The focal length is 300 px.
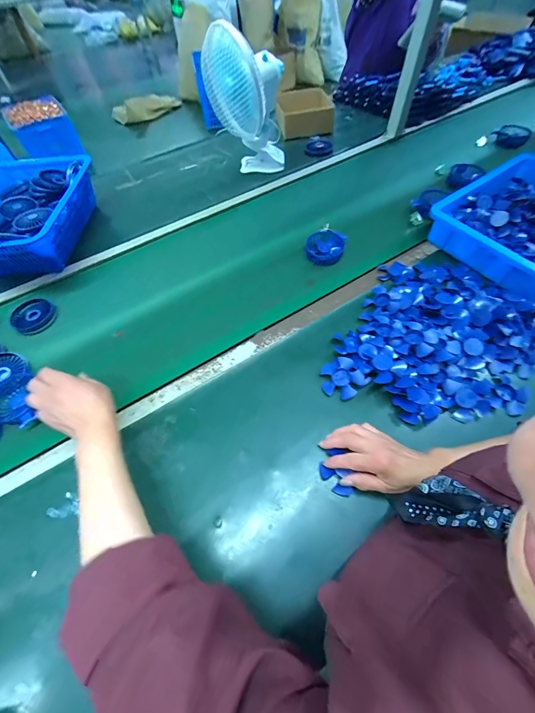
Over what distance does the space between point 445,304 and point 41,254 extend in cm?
85.0

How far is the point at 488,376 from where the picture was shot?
51.3 centimetres

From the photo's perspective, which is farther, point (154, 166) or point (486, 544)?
point (154, 166)

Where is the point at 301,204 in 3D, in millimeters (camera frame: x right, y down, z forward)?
(96, -421, 818)

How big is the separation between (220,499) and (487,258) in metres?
0.69

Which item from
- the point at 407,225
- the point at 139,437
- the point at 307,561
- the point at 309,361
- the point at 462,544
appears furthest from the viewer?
the point at 407,225

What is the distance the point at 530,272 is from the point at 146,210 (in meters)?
0.98

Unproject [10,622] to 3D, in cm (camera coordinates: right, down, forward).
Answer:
(-32.2, 33.4, 37.0)

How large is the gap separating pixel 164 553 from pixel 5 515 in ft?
1.05

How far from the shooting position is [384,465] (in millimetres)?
395

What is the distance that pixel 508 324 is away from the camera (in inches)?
20.36

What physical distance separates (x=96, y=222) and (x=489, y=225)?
1030 mm

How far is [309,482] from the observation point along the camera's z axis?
0.44 m

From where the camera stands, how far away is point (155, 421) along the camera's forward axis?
489 millimetres

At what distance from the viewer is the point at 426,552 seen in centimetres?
25.8

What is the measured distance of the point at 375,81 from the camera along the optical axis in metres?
1.12

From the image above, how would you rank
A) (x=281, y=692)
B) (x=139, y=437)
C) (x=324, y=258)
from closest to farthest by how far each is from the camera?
1. (x=281, y=692)
2. (x=139, y=437)
3. (x=324, y=258)

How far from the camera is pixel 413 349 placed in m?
0.49

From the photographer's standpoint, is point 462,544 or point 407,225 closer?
point 462,544

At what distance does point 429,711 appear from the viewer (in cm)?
15.3

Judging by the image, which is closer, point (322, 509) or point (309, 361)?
point (322, 509)

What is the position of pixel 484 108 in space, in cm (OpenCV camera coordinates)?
(70.2, -80.3, 95.5)

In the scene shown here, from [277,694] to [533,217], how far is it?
86.9cm
